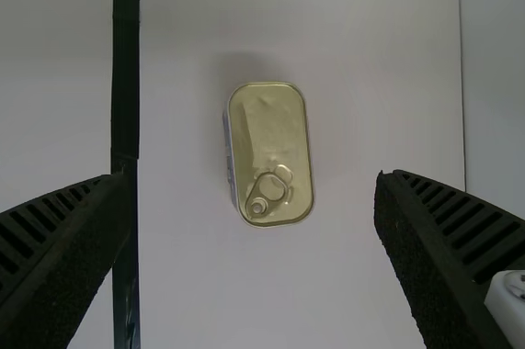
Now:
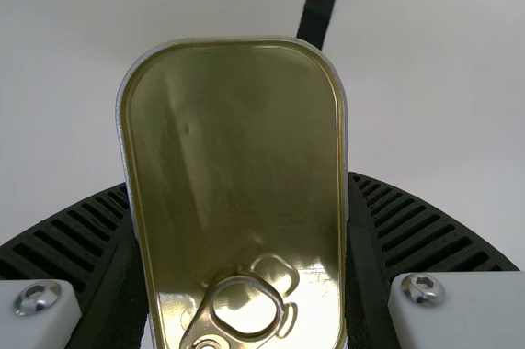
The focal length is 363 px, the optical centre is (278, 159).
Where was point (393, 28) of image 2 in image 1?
[196, 17]
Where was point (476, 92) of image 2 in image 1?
[283, 51]
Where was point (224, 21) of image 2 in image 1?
[42, 45]
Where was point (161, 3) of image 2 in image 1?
out of view
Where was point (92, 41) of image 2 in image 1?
out of view
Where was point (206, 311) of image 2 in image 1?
moved
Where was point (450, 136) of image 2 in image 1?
hidden
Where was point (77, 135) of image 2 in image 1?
out of view
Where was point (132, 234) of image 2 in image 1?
on the gripper
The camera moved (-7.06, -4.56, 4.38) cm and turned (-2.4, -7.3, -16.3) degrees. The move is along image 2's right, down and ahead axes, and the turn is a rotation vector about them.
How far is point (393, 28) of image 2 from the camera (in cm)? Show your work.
In image 1: (196, 17)
Lens distortion: small
With the camera's turn undone = (196, 17) rotated by (2.4, 7.3, 16.3) degrees = (287, -10)
Disparity in x = 287 - 393 = -106 px
Pixels from centre = 287 - 278 = 9 px
Depth = (focal length · move right - pixels from centre · move ahead) / disparity = (363 · (-7.06) - 9 · 4.38) / (-106) = (-2562.78 - 39.42) / (-106) = -2602.2 / (-106) = 24.5 cm
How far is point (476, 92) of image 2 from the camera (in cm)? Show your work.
In image 1: (283, 51)
Lens distortion: small
With the camera's turn undone = (283, 51) rotated by (2.4, 7.3, 16.3) degrees = (363, 45)
Disparity in x = 363 - 476 = -113 px
Pixels from centre = 363 - 278 = 85 px
Depth = (focal length · move right - pixels from centre · move ahead) / disparity = (363 · (-7.06) - 85 · 4.38) / (-113) = (-2562.78 - 372.3) / (-113) = -2935.08 / (-113) = 26.0 cm
